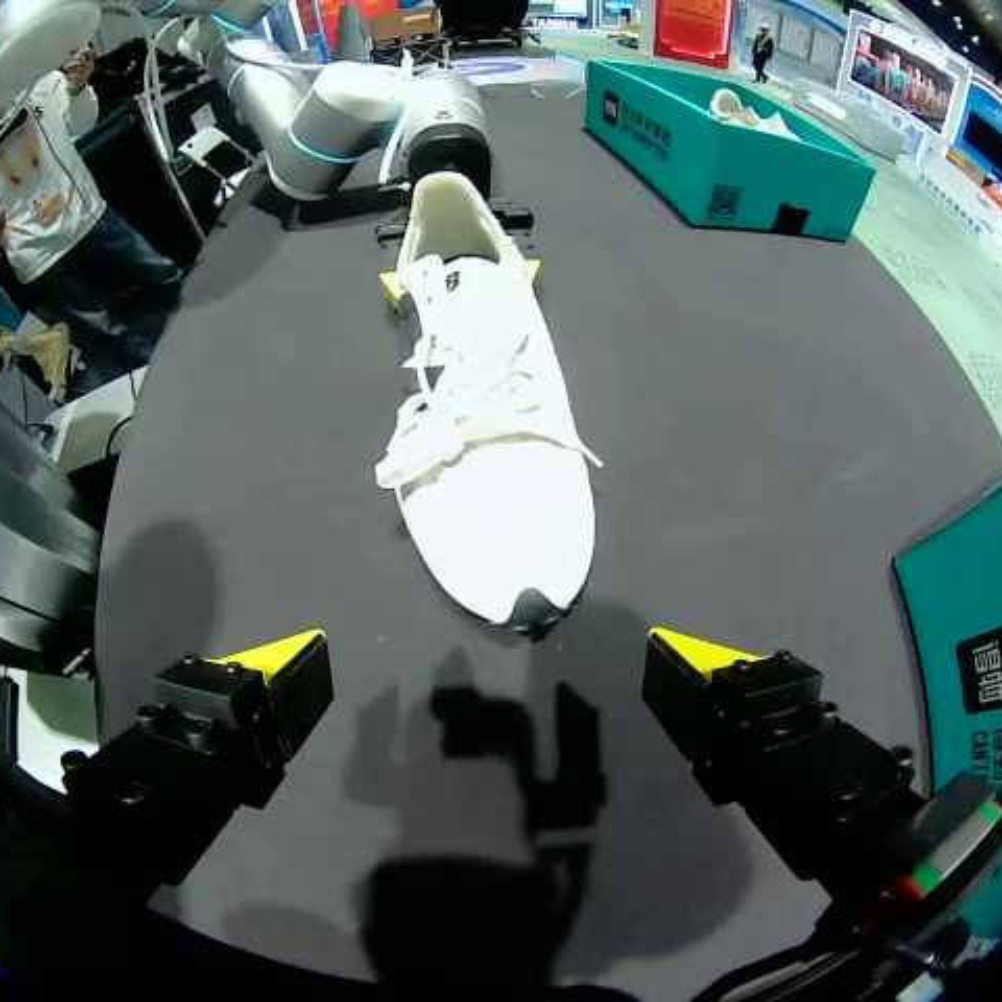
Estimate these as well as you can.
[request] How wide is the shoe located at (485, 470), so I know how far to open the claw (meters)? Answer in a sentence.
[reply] A gripper closing on the shoe located at (485, 470) needs an opening of about 0.095 m.
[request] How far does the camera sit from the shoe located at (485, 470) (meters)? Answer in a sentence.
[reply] The distance between the lens and the shoe located at (485, 470) is 0.206 m.
